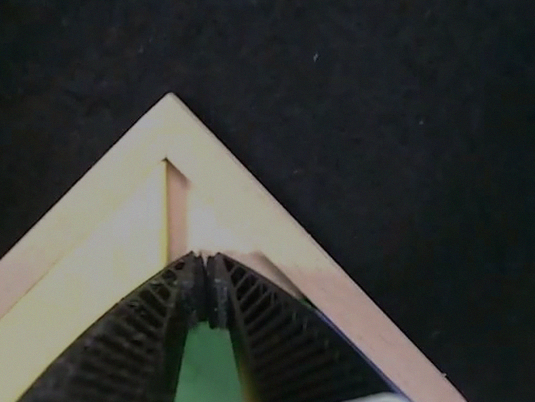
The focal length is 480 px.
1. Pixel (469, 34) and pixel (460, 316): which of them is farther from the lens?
Pixel (460, 316).
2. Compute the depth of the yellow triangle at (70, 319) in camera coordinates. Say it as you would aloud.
Twelve centimetres.
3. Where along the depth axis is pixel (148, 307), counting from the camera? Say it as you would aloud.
Ten centimetres.
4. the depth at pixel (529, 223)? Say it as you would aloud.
Thirteen centimetres.
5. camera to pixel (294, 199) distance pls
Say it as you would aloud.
Twelve centimetres.
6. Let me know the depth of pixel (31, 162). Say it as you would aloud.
Eleven centimetres.
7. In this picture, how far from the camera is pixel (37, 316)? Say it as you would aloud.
Twelve centimetres.
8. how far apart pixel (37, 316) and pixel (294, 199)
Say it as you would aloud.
Seven centimetres.
